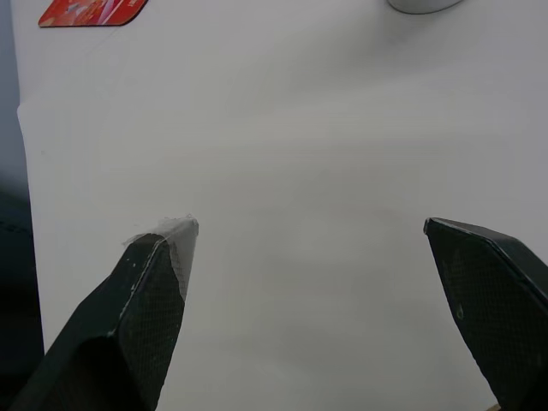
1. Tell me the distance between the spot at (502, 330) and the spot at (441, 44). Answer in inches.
6.1
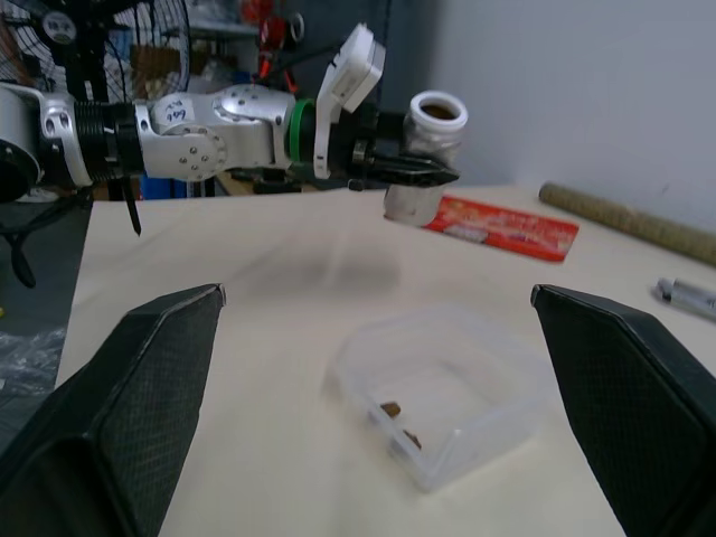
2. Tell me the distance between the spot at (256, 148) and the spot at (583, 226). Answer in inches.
23.6
